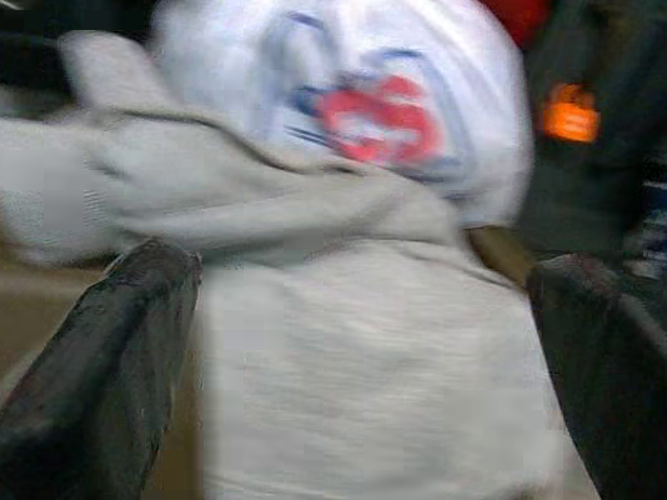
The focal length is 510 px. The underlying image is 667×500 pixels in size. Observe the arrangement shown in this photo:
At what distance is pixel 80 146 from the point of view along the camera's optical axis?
0.239m

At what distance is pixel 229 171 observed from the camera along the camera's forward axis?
0.886 ft

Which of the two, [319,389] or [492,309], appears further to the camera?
[492,309]

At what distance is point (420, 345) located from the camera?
270mm

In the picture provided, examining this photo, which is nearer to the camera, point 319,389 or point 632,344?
point 632,344

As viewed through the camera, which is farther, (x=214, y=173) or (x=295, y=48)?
(x=295, y=48)

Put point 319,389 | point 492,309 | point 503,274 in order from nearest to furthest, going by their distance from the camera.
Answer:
1. point 319,389
2. point 492,309
3. point 503,274

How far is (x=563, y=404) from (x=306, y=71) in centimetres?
29.6

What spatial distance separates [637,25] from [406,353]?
0.847 m

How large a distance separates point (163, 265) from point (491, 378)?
9.95 inches

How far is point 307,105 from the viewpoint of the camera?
1.136ft

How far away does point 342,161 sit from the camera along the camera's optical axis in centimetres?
32.3

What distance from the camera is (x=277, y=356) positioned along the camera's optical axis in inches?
10.19

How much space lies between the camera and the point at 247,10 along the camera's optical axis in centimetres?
34.5

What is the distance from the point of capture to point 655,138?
0.916m

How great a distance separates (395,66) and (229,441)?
0.268 meters

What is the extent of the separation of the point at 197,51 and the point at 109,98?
72mm

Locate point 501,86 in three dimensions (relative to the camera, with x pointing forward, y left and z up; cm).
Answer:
(42.9, -14.0, 13.6)

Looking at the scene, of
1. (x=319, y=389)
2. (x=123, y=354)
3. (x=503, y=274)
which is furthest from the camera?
(x=503, y=274)

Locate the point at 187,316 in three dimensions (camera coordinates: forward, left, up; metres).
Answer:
(0.097, 0.028, -0.013)

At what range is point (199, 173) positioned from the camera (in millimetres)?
260

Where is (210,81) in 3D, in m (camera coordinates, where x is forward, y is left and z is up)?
(0.343, 0.083, 0.113)

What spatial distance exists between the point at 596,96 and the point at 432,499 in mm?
810
